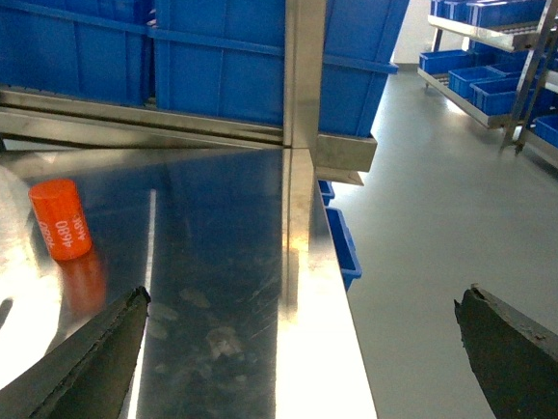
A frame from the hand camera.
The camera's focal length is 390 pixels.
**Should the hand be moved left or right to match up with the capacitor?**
Left

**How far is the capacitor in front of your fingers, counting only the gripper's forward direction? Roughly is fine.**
277 millimetres

